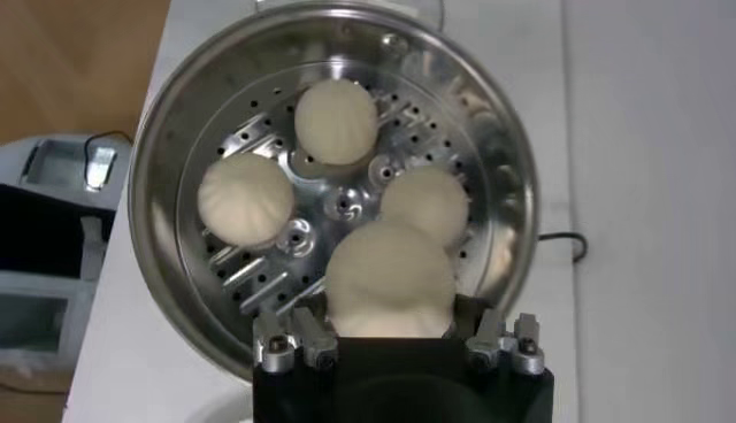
The estimated depth of the steamer at 174,128 from the camera is 0.289 m.
The distance from the camera to the spot at pixel 329,77 is 0.367 m.
Comparing the spot at pixel 170,399 and the spot at pixel 665,98, the more distant object is the spot at pixel 665,98.
The distance from the camera to the spot at pixel 708,281 is 0.529 m.
